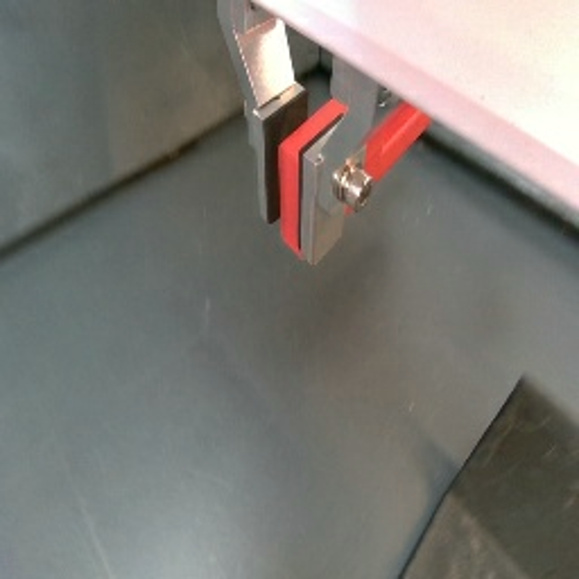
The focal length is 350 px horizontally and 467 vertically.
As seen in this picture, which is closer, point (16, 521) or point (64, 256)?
point (16, 521)

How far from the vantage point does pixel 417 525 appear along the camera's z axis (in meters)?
0.129

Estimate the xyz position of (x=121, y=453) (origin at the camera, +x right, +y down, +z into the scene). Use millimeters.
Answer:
(-64, 49, 139)

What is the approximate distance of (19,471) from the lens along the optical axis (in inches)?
5.31

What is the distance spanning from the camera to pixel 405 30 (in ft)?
0.226

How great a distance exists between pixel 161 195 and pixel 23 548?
0.145 meters

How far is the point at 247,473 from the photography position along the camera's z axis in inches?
5.37

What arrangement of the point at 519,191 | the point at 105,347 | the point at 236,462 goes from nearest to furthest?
the point at 236,462, the point at 105,347, the point at 519,191

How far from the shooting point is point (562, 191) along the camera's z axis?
5.9cm

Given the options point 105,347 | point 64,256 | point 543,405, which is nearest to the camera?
point 543,405

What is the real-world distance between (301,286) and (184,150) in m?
0.117

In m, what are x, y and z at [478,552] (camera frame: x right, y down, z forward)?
(0.066, 0.067, 0.119)

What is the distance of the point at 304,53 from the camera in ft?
0.905

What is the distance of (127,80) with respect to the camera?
8.25 inches

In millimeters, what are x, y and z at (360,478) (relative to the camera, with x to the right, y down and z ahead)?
(30, 55, 137)

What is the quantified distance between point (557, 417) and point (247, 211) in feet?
0.526

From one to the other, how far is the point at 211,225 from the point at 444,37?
0.512 ft

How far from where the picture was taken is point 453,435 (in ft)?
0.478

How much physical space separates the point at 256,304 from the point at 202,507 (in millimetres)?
74

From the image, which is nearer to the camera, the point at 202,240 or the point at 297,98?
the point at 297,98

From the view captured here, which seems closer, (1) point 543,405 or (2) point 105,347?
(1) point 543,405

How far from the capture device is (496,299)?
18.1 cm

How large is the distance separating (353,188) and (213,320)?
90 mm
